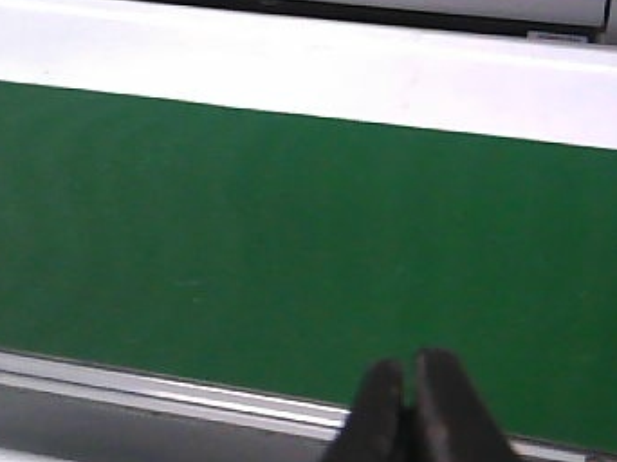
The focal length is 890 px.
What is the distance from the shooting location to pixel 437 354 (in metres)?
0.11

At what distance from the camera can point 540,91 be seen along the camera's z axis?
1.712 feet

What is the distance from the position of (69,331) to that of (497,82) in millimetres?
305

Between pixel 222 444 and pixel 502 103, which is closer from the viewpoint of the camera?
pixel 222 444

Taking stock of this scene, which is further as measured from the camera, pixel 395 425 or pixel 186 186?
pixel 186 186

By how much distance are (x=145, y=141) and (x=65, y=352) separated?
0.12 meters

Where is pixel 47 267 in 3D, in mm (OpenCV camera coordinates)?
(-101, 14, 364)

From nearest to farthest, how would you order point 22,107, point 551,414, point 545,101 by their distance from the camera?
point 551,414 < point 22,107 < point 545,101

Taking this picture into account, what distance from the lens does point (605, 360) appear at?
303mm

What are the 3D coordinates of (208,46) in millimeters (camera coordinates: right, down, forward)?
(-65, -121, 587)

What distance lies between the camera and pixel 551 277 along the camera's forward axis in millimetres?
332

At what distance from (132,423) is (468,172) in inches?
6.61

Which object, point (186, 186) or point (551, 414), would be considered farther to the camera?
point (186, 186)

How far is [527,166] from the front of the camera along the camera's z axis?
1.228ft

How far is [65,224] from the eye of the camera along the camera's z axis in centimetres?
38.1

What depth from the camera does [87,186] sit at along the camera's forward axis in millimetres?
398

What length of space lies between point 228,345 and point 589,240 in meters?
0.14

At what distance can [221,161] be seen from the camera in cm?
40.0

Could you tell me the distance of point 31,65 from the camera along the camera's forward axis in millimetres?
586

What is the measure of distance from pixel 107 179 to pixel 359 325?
14.1 cm

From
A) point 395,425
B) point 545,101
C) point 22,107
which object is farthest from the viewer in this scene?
point 545,101

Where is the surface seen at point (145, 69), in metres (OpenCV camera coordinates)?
(-0.103, -0.103, 0.573)

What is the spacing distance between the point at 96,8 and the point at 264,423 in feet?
1.32
